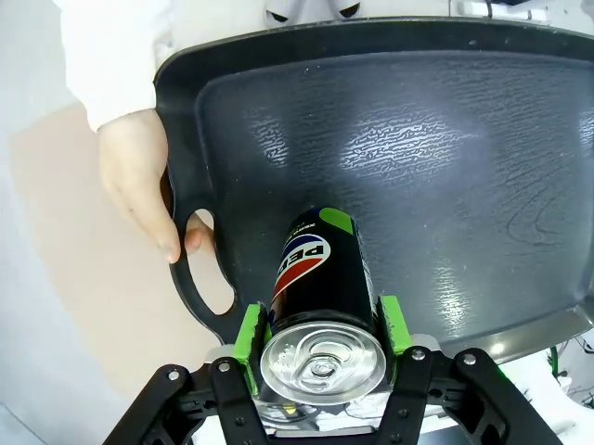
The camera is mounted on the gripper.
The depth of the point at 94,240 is 46.0 cm.
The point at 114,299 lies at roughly 50.3 cm from the camera.
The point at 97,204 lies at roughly 43.6 cm from the camera.
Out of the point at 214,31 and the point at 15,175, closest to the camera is the point at 214,31.
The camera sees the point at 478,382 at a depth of 8.2 cm.
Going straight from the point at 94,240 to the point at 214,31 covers 35.5 cm.
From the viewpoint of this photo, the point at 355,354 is 11.9 cm away.
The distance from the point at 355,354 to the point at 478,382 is 4.9 cm.
